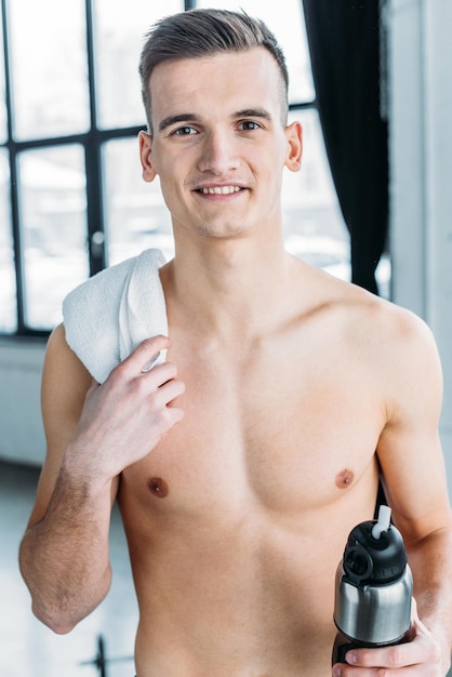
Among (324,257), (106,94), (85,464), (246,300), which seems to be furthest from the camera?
(106,94)

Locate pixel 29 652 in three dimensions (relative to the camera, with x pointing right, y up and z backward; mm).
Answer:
(-699, -1119, -2715)

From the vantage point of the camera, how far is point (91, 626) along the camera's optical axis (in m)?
2.87

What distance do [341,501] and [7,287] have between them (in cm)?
433

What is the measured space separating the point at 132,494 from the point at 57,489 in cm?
19

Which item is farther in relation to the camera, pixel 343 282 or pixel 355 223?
pixel 355 223

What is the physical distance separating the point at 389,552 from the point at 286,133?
2.17ft

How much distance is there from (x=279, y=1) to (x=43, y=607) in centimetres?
298

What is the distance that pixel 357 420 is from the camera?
1.18m

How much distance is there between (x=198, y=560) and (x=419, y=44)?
6.92 ft

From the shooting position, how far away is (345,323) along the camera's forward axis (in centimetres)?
123

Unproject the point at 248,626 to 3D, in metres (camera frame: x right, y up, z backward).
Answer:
(0.03, -0.45, -1.20)

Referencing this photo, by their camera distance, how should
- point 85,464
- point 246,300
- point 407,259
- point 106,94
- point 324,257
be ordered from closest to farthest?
1. point 85,464
2. point 246,300
3. point 407,259
4. point 324,257
5. point 106,94

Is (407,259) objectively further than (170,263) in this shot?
Yes

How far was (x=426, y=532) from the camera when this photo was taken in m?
1.21

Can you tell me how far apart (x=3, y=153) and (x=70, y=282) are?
102 centimetres

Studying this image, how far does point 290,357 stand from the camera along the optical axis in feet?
3.98

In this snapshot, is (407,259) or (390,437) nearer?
(390,437)

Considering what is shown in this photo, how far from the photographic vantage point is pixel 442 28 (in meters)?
2.61

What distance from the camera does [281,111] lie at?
1.16 meters

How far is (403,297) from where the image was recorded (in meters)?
2.81

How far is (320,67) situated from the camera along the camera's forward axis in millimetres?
2850

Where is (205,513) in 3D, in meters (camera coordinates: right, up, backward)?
(-0.03, -0.27, -1.18)
